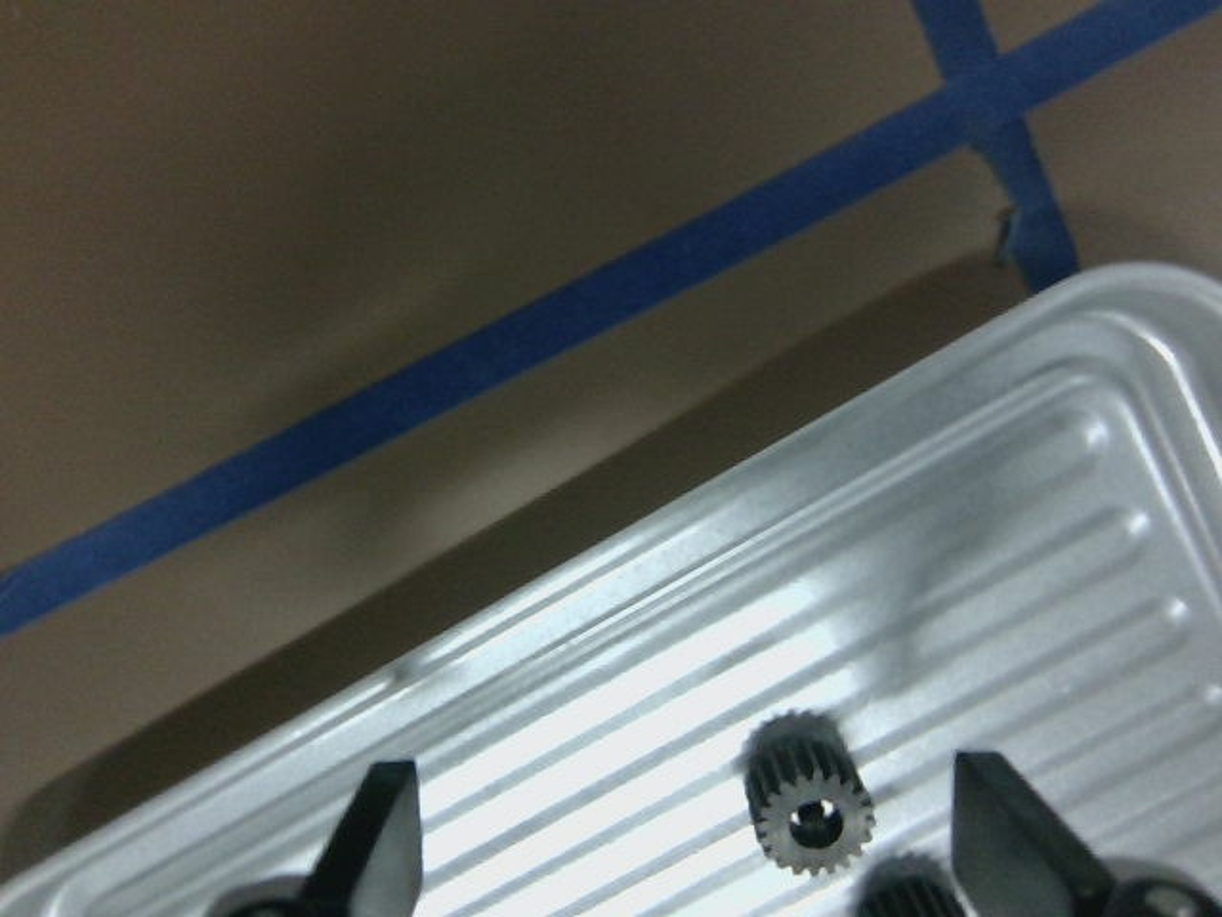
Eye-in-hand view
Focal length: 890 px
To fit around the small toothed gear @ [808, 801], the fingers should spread 21 mm.
